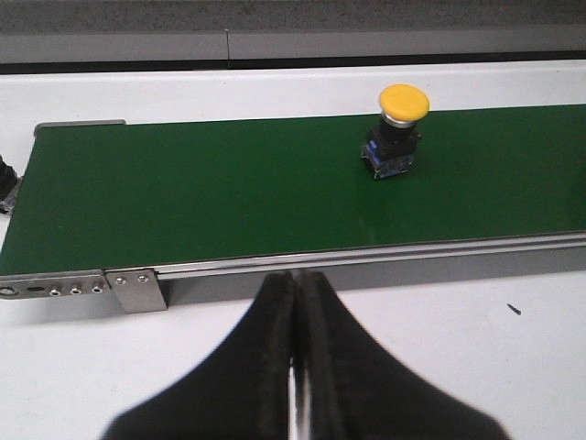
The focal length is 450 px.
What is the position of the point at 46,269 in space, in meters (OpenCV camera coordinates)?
(-0.174, 0.049, 0.318)

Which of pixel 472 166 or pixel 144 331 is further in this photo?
pixel 472 166

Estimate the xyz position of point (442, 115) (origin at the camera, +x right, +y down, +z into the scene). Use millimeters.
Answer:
(146, -83, 441)

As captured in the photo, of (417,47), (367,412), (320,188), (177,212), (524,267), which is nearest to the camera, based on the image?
(367,412)

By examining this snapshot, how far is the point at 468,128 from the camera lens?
430mm

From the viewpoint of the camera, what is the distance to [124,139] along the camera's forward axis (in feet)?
1.313

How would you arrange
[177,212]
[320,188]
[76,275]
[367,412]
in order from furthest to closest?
[320,188], [177,212], [76,275], [367,412]

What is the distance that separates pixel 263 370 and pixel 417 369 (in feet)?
1.059

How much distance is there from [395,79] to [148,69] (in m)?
0.315

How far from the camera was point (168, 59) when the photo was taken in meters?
0.562

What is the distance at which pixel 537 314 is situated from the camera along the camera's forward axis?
393 mm

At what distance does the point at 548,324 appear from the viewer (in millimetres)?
388

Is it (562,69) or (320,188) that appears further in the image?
(562,69)

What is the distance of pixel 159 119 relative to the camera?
1.683 feet

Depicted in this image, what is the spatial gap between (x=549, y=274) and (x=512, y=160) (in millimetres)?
112

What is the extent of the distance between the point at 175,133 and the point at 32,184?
122 mm

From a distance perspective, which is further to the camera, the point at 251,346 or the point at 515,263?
the point at 515,263

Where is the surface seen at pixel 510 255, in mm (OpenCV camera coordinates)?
(206, 53, 430)

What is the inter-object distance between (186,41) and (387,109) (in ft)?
1.026

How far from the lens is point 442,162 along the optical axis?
402 mm

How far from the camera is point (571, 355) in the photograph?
0.372m

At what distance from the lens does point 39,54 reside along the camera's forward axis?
536mm

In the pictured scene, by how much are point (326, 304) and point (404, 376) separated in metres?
0.028
